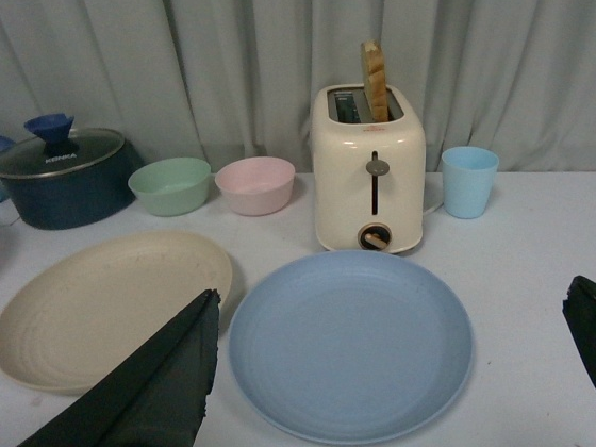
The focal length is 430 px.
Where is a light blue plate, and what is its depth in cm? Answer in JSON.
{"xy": [351, 343], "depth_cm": 40.5}
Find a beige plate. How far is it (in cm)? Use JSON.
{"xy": [93, 308], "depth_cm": 45.5}
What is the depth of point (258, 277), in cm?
50.5
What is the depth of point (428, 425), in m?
0.339
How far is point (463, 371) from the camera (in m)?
0.355
